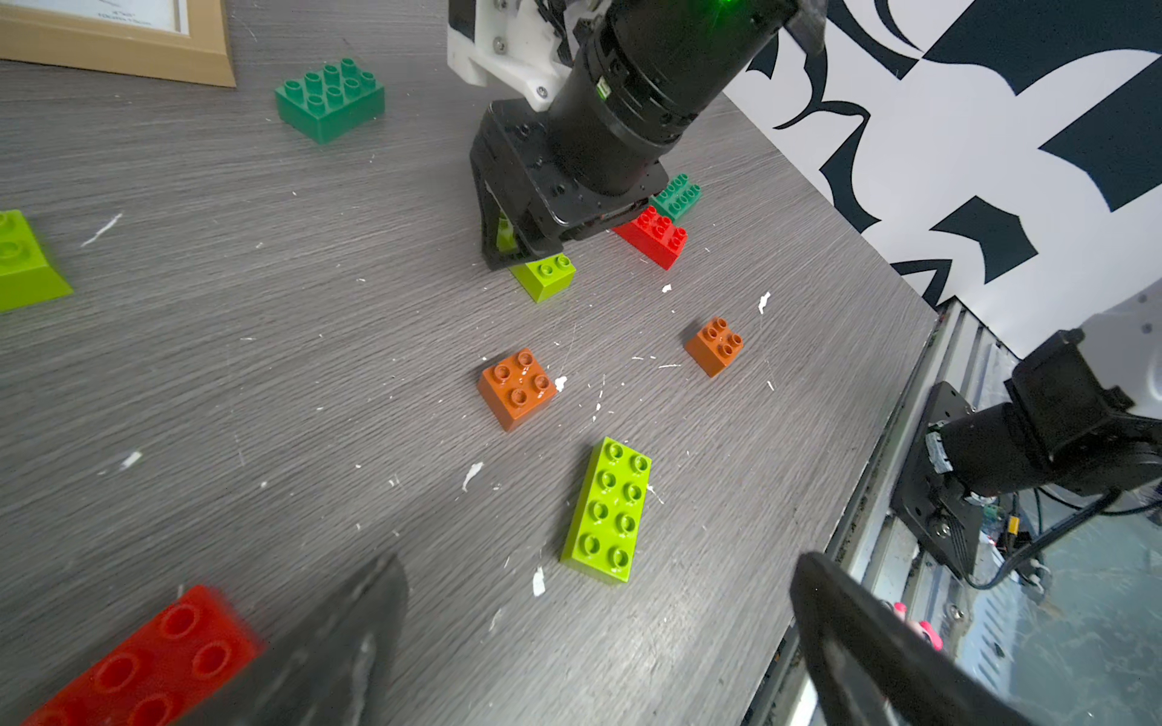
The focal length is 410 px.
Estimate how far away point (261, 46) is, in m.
0.298
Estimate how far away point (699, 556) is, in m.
0.244
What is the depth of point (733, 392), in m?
0.320
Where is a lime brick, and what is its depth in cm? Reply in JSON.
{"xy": [610, 503], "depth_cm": 21.8}
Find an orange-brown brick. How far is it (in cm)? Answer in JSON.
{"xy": [514, 384], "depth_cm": 22.8}
